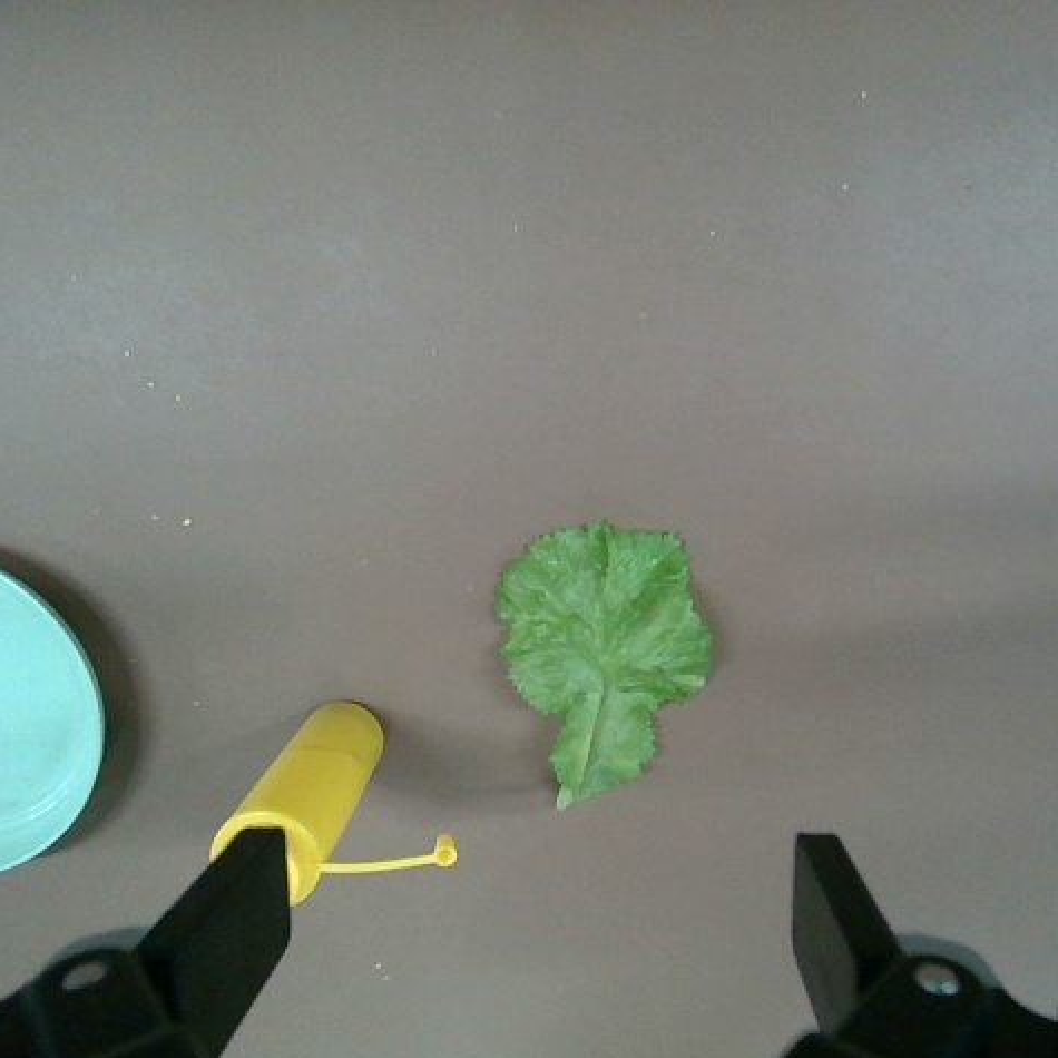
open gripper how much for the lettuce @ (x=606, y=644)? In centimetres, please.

11 cm

